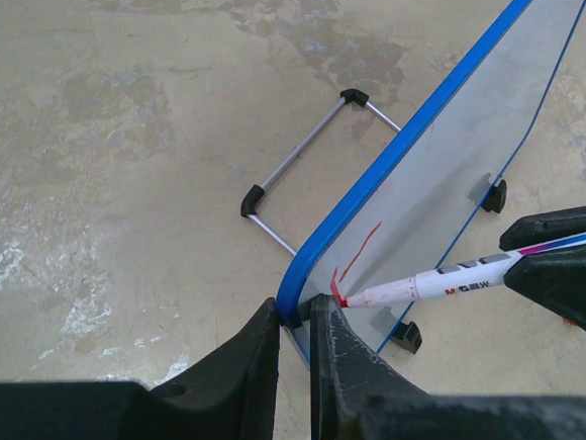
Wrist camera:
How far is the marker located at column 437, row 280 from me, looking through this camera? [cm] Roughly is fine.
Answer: 14 centimetres
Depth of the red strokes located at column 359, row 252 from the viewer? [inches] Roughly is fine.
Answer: 6 inches
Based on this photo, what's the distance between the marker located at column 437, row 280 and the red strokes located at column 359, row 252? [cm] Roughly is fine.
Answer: 3 centimetres
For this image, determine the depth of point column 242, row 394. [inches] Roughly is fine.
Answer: 3 inches
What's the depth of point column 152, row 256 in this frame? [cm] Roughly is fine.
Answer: 32 centimetres
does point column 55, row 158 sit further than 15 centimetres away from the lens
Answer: Yes
